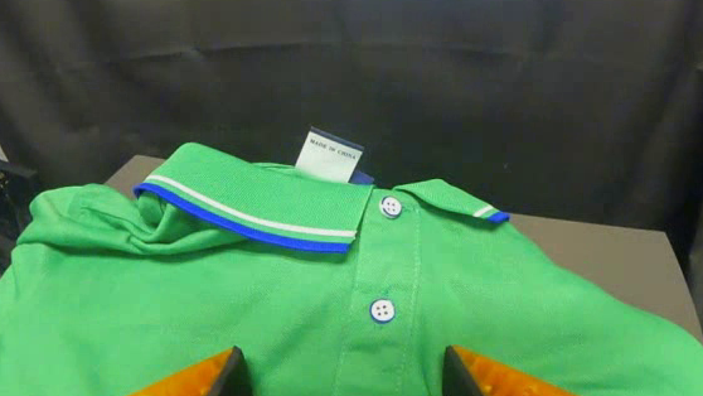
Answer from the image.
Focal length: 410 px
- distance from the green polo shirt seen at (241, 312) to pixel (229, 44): 71.0 cm
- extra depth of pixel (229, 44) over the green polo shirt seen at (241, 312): 56.2 cm
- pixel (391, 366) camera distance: 13.7 cm
